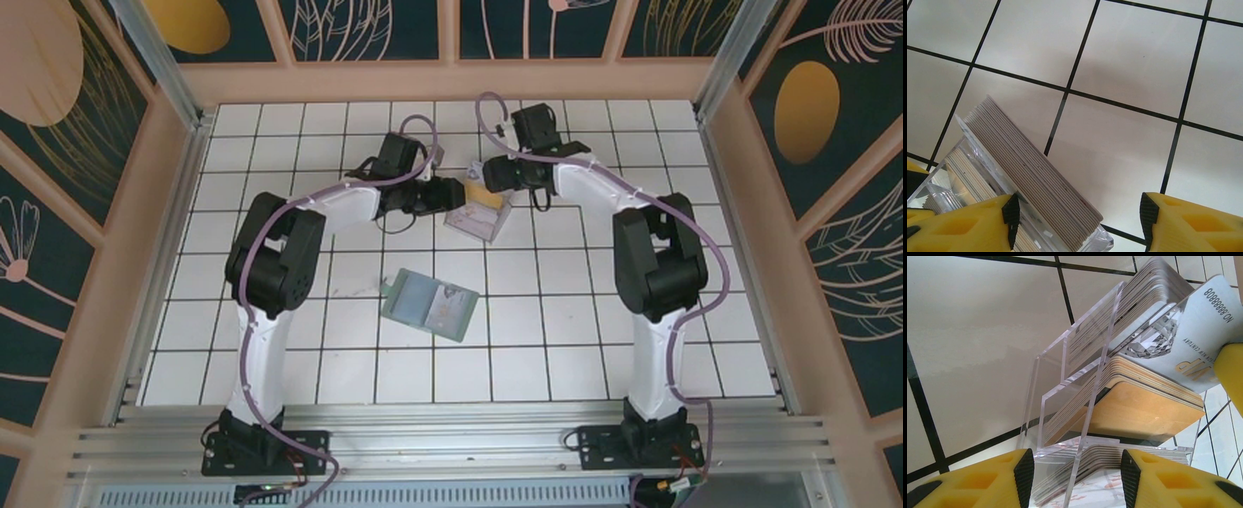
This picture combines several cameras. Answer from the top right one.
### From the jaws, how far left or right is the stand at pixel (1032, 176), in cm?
The TCP must translate sideways to align with the stand at pixel (1032, 176), by 2.1 cm left.

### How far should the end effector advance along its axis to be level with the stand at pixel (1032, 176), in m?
The approach-axis offset between the TCP and the stand at pixel (1032, 176) is 0.007 m.

